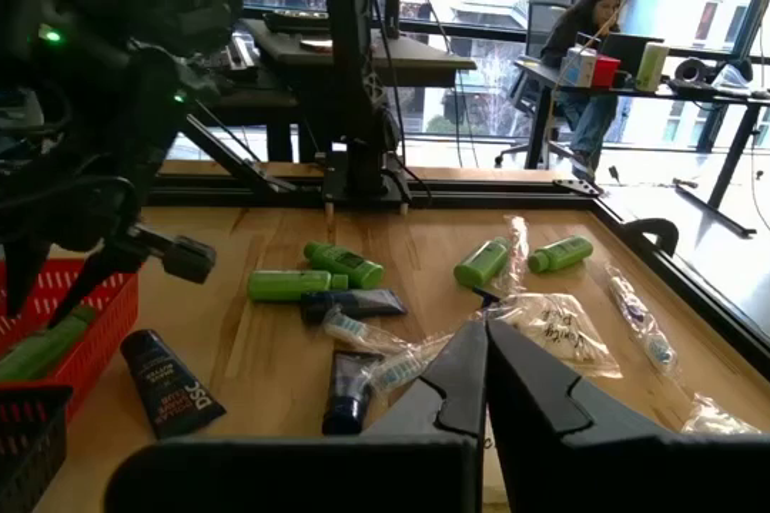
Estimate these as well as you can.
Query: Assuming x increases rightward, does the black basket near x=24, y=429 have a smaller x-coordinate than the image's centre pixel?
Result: Yes
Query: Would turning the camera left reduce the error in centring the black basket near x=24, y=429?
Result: Yes
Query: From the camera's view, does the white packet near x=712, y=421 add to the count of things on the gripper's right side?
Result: Yes
